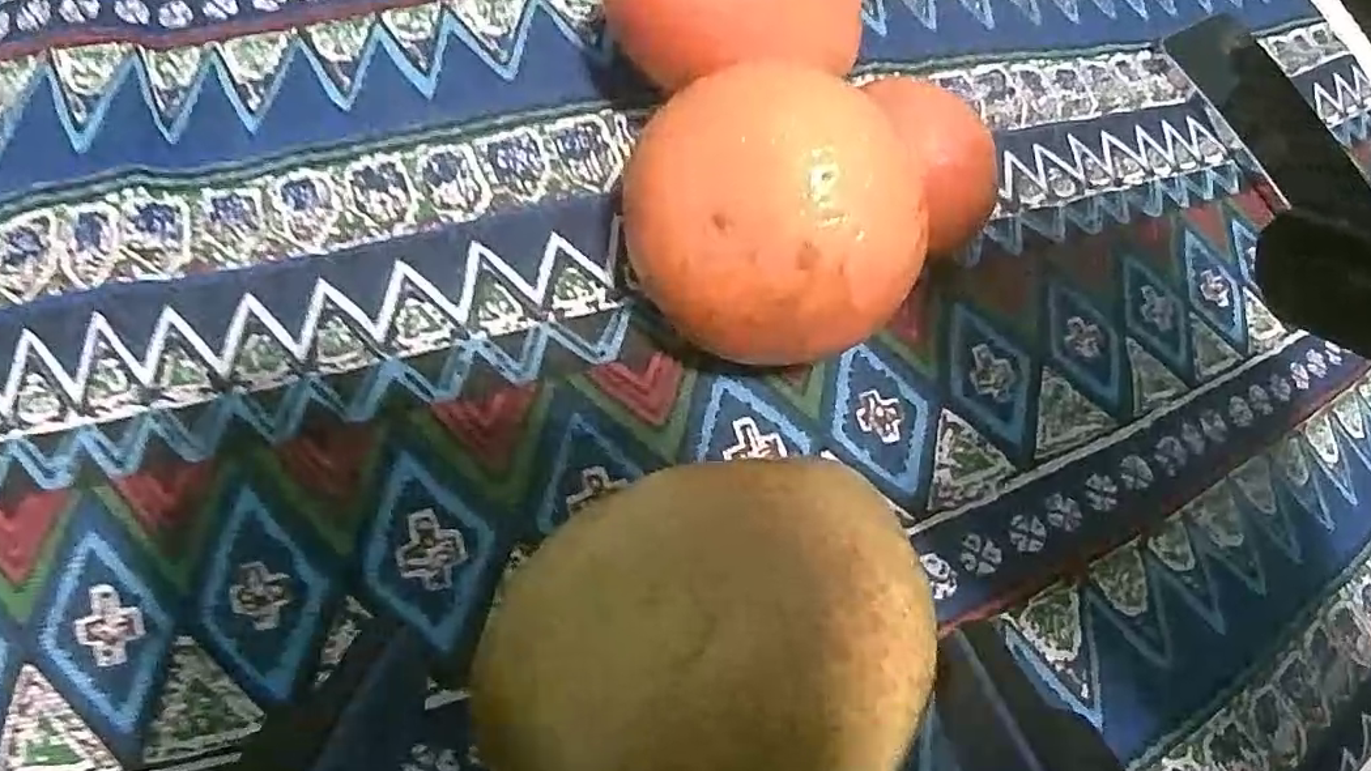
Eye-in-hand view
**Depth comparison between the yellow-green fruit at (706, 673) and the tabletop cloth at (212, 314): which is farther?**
the tabletop cloth

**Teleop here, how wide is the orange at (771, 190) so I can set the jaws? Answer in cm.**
It's about 5.7 cm across.

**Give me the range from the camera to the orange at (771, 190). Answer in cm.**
Maybe 13.8 cm.

